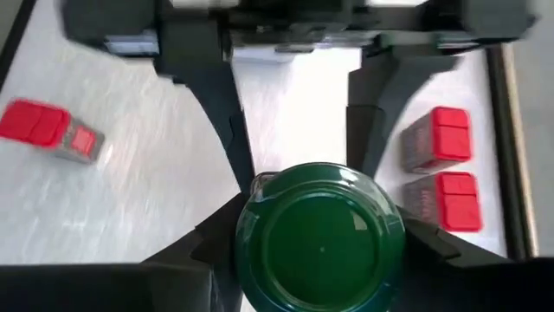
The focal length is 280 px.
**Question:** i need the depth for the green-lidded jar at 322,237
(in meters) Tell me briefly.
**Answer:** The depth of the green-lidded jar at 322,237 is 0.073 m.

**Question:** farther from camera: pixel 54,260 or pixel 364,200? Tell me briefly.
**Answer:** Measured from the camera, the farther of pixel 54,260 and pixel 364,200 is pixel 54,260.

**Question:** How far is it from the green-lidded jar at 322,237 over to pixel 83,62 in meters? Tell me briefly.
**Answer:** The distance separating the green-lidded jar at 322,237 and pixel 83,62 is roughly 0.499 m.

**Question:** What's nearer the camera in this picture, pixel 194,150 or pixel 473,22? Tell me briefly.
**Answer:** Of pixel 194,150 and pixel 473,22, the camera is closer to pixel 473,22.

**Question:** If I'm looking through this camera, how far away is pixel 26,46 in meters? Tell me briefly.
**Answer:** Seen from the camera, pixel 26,46 lies at a depth of 0.426 m.

**Question:** Quick one: depth of pixel 536,250 in meters? Tell me briefly.
**Answer:** Pixel 536,250 is at a depth of 0.377 m.

**Question:** How far away does pixel 83,62 sit from the point where this was shot in meters? Tell me briefly.
**Answer:** Along the camera's viewing axis, pixel 83,62 is 0.424 m out.

**Question:** How far is it from pixel 473,22 over to pixel 54,260 in meters? Tell me briefly.
**Answer:** Straight-line distance, pixel 473,22 to pixel 54,260: 0.464 m.

